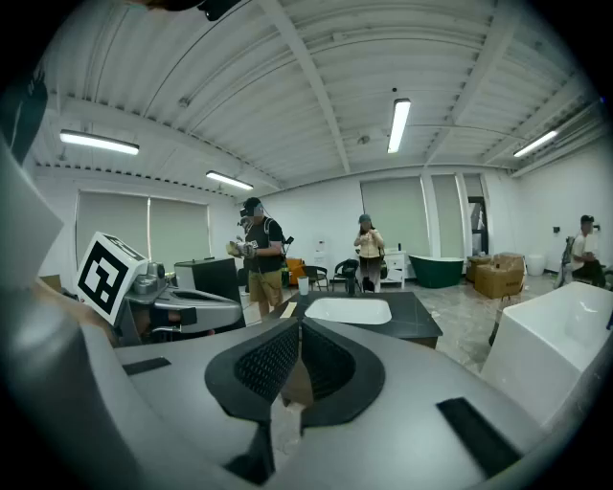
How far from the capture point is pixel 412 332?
17.17 inches

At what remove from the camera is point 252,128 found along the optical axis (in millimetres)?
1762

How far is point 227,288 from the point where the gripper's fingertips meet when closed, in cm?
110.9

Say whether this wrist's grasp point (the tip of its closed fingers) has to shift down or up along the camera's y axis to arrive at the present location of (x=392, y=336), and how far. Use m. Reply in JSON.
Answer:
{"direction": "down", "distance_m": 0.294}

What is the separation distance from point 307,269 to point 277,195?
8.155 feet

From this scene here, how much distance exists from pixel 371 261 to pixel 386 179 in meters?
2.379

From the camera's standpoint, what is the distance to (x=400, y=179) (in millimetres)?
3051

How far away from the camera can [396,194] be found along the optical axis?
10.259 feet

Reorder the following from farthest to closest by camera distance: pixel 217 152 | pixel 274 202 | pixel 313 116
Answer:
pixel 274 202
pixel 217 152
pixel 313 116

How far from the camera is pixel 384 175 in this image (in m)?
3.098

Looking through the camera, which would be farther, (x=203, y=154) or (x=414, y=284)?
(x=414, y=284)

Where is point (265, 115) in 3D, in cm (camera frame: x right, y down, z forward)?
(-52.6, -177.1, 154.1)

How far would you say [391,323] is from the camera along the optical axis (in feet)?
1.745

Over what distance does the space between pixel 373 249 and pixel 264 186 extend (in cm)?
344.9

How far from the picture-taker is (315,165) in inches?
122.18

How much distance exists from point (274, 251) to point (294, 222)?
102.13 inches

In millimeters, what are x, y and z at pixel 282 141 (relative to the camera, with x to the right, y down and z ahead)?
(-385, -1796, 2163)

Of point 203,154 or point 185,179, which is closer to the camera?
point 203,154

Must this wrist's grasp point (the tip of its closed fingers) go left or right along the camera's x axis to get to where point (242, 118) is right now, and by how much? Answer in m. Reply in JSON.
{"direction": "left", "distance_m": 0.840}

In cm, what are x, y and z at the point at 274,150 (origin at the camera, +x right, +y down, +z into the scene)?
(-56.8, -179.0, 242.2)

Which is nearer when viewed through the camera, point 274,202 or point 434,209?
point 434,209

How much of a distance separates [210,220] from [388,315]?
4.767 m

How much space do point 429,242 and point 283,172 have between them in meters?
4.009

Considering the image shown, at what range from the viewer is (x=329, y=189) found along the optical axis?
140.94 inches

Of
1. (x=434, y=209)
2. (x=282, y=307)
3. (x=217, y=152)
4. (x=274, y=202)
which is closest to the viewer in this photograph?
(x=282, y=307)

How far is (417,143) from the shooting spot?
208.4 cm

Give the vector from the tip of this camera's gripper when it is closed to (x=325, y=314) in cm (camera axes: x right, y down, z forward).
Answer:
(13.1, 36.2, 71.0)
